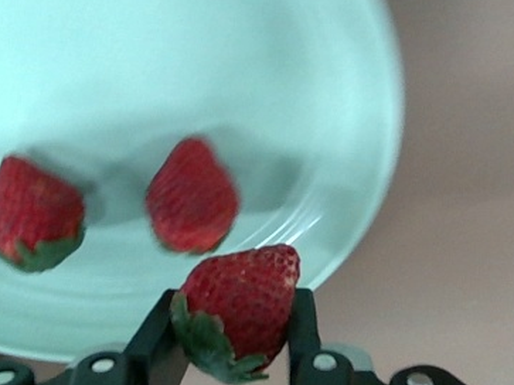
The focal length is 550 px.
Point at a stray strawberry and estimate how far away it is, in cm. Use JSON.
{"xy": [230, 312], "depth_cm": 13.0}
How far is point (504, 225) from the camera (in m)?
0.224
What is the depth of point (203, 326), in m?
0.130
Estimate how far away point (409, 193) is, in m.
0.212
